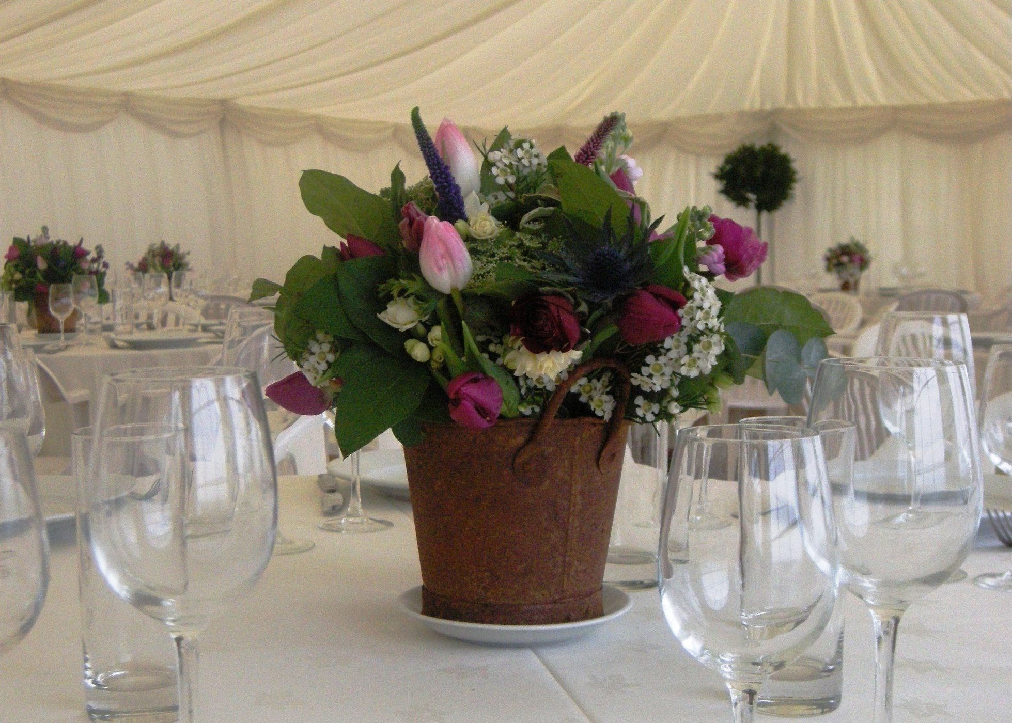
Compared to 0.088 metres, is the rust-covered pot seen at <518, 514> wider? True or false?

True

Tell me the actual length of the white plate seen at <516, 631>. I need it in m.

About 0.17 metres

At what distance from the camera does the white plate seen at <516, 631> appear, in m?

About 1.25 metres

